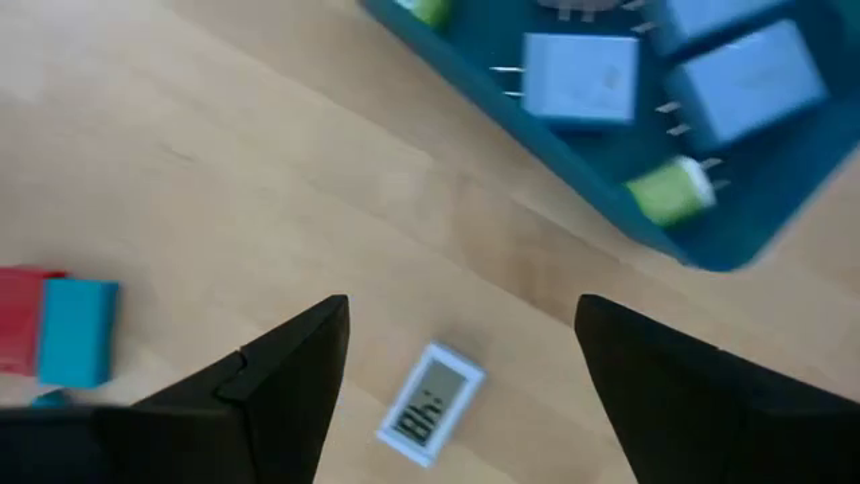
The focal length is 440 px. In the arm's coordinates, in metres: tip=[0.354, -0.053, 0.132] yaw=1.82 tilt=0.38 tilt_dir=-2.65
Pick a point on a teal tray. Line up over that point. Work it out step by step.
Teal tray: at (777, 167)
Going straight down, the gripper lands at: (470, 271)
Offset right in the picture ≈ 0.159 m
Offset up in the picture ≈ 0.057 m
Picture right, in the arm's axes = (cos(yaw), sin(yaw)) = (cos(1.82), sin(1.82)) = (-0.247, 0.969)
Picture up, in the arm's axes = (-sin(yaw), cos(yaw)) = (-0.969, -0.247)
Move = offset right × picture right + offset up × picture up = 0.159 × (-0.247, 0.969) + 0.057 × (-0.969, -0.247) = (-0.095, 0.140) m
New position = tip + move = (0.354, -0.053) + (-0.095, 0.140) = (0.259, 0.087) m
Length of the move = √((-0.095)² + 0.140²) = 0.169 m
Already lined up (within 0.02 m)? 0.169 ≥ 0.02, so no
